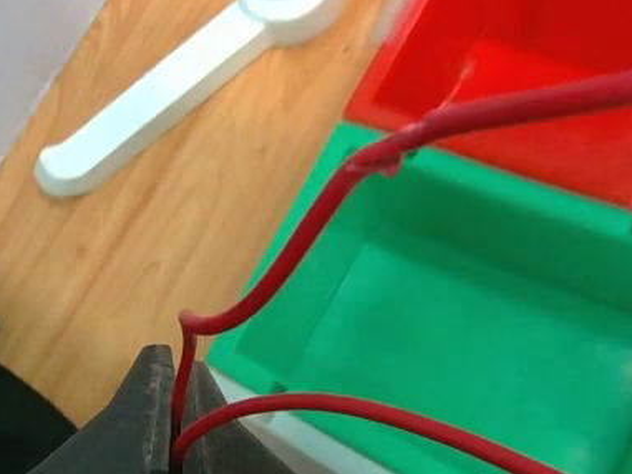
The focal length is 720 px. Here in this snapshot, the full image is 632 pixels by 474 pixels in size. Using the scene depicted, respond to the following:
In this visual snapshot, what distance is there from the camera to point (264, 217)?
39.9cm

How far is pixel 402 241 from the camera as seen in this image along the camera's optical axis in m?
0.37

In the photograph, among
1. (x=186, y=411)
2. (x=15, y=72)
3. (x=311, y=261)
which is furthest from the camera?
(x=15, y=72)

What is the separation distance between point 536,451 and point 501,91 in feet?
0.59

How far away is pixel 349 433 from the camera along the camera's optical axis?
0.27m

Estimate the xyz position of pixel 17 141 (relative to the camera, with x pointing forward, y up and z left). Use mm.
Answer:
(464, 66, 203)

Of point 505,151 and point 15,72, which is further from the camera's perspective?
point 15,72

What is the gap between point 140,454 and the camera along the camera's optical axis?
88mm

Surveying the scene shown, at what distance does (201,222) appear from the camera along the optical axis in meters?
0.41

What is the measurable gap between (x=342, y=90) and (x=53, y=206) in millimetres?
190

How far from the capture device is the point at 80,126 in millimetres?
456

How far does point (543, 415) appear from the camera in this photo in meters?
0.33

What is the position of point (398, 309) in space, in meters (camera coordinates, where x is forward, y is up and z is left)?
(0.361, -0.036, -0.038)

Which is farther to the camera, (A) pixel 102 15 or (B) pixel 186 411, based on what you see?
(A) pixel 102 15

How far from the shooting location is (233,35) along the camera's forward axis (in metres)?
0.42

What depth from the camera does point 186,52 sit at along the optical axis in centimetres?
42.8

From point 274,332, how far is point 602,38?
0.690ft

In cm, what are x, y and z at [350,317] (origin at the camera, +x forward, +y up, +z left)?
(36.4, -4.0, -1.6)

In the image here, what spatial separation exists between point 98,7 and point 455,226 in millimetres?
303

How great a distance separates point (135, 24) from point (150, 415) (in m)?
0.42

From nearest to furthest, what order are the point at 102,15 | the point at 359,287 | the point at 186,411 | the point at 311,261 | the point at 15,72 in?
1. the point at 186,411
2. the point at 311,261
3. the point at 359,287
4. the point at 15,72
5. the point at 102,15

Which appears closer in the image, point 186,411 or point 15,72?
point 186,411

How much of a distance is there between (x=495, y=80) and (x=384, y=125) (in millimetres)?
110
